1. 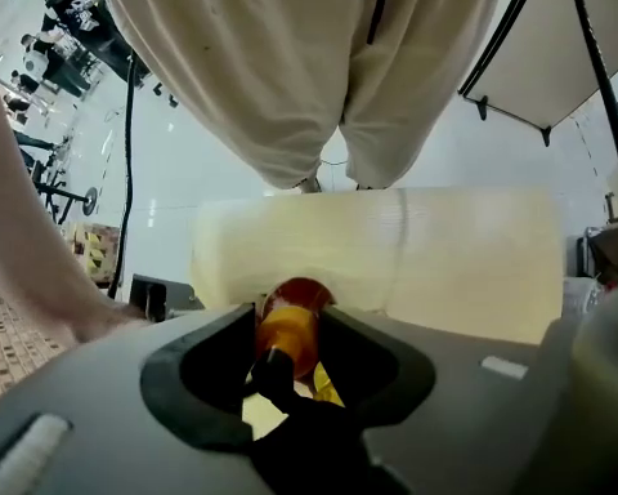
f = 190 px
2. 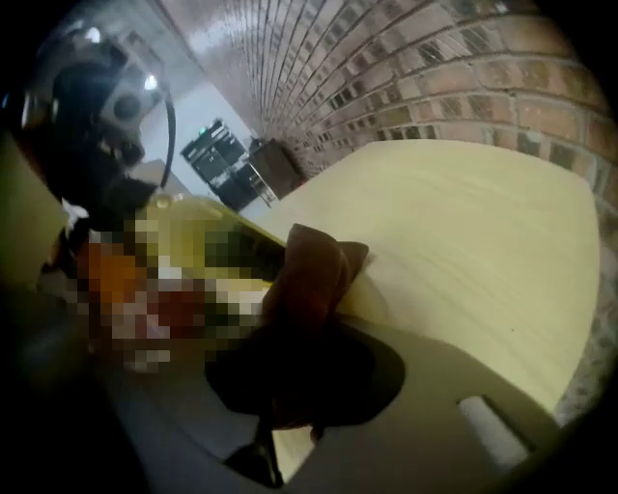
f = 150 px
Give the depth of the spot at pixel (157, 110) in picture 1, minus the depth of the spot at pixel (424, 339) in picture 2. 108.6 centimeters
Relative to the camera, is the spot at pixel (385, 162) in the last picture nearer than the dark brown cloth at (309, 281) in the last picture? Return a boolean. False
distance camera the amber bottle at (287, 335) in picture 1 9.0 centimeters
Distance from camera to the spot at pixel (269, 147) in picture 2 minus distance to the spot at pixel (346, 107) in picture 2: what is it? 108.8 centimeters
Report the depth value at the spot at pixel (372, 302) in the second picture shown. 12.0 centimeters
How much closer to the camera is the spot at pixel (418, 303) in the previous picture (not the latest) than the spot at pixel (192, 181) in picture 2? 329.7 centimeters
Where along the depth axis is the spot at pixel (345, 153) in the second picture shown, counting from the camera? 69.5 centimeters
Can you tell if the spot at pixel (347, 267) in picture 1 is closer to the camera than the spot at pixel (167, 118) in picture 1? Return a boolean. True
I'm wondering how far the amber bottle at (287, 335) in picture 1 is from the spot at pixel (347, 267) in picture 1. 15.3 centimeters
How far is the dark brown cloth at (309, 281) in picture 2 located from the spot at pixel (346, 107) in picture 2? 64.7 centimeters
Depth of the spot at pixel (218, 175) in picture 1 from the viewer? 106.7 centimeters
